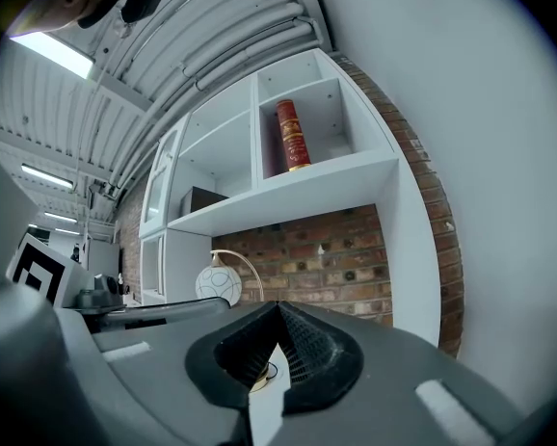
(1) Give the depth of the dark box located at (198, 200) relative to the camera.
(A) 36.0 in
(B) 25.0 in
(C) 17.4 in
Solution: (C)
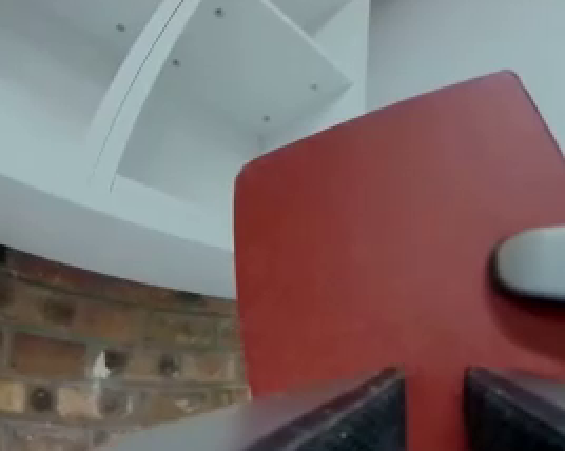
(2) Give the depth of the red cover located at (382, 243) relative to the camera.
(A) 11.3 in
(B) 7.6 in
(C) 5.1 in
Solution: (C)
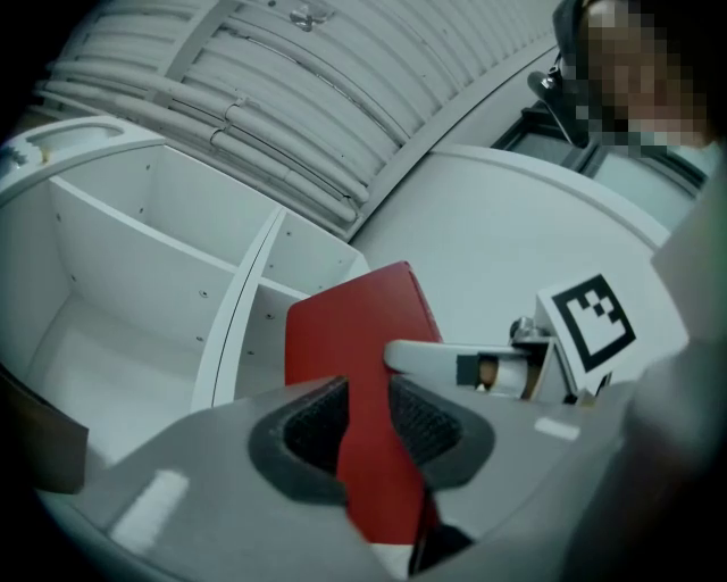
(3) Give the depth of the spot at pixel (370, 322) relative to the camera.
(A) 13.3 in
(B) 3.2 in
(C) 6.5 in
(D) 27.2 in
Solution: (C)
